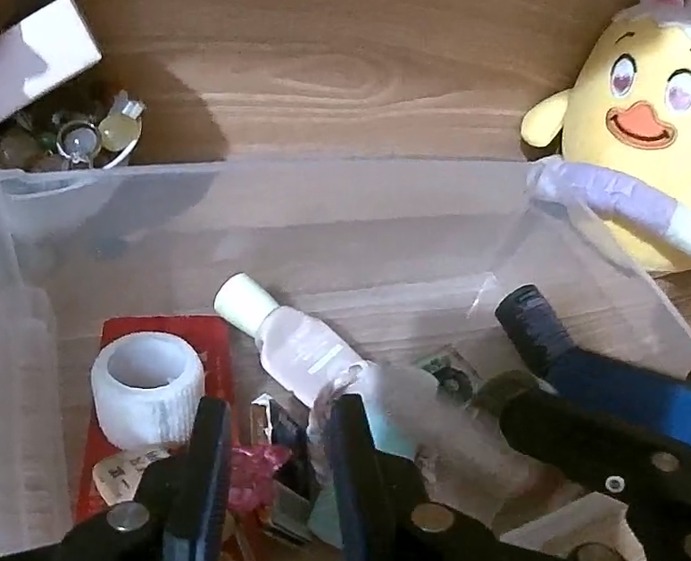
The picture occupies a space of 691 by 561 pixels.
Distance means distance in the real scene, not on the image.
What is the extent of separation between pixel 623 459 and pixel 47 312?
21.3 cm

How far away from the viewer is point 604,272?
23.9 centimetres

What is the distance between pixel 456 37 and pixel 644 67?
12.5 centimetres

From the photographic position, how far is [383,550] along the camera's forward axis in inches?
2.94

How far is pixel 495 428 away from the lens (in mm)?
180

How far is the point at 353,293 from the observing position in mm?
276

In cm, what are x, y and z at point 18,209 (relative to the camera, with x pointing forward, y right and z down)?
(17.3, -11.8, -2.6)

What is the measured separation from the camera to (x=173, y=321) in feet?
0.746

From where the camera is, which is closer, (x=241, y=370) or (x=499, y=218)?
(x=241, y=370)

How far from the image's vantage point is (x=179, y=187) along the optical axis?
19.5 centimetres

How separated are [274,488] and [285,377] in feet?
0.183

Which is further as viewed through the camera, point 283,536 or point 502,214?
point 502,214

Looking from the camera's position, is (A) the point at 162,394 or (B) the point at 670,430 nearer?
(B) the point at 670,430

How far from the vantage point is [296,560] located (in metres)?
0.154

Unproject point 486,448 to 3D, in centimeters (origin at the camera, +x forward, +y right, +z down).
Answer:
(17.4, 4.8, 5.6)

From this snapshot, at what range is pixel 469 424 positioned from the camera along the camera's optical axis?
7.29 inches

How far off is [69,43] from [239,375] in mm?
158
